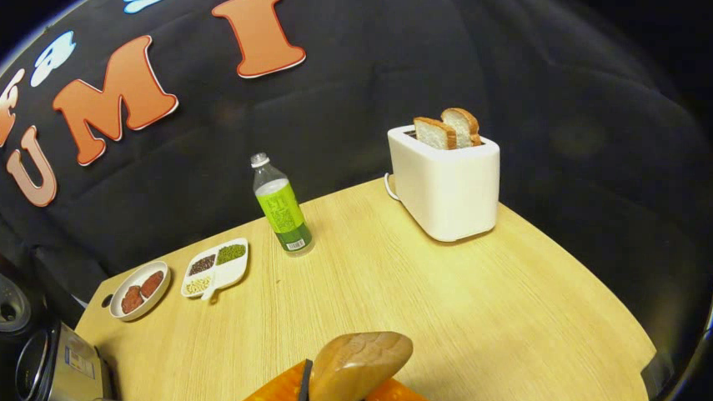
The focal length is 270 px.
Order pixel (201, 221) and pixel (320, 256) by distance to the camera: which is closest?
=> pixel (320, 256)
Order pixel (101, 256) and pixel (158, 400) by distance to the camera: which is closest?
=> pixel (158, 400)
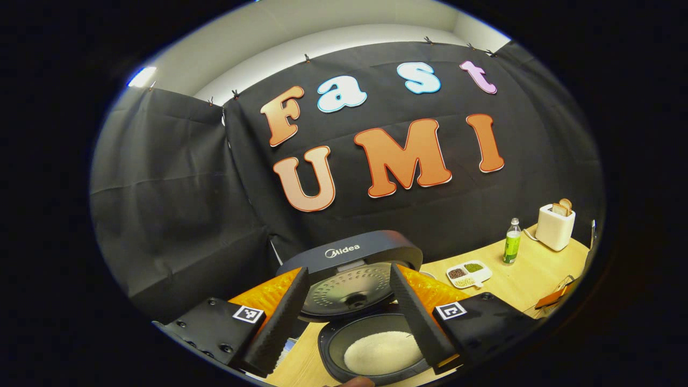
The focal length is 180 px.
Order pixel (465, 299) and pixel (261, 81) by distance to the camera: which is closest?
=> pixel (465, 299)
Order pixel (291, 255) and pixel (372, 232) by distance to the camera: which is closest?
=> pixel (372, 232)
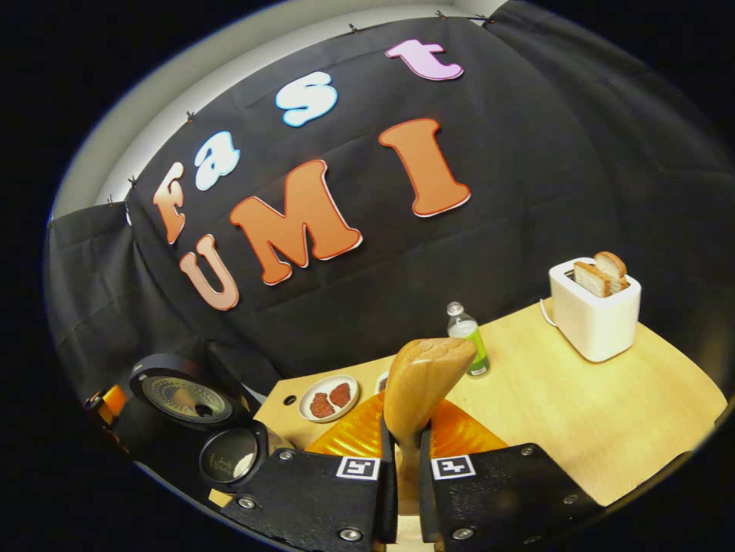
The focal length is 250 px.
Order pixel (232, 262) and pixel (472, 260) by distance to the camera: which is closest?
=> pixel (472, 260)
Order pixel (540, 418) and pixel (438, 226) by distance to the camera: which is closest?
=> pixel (540, 418)
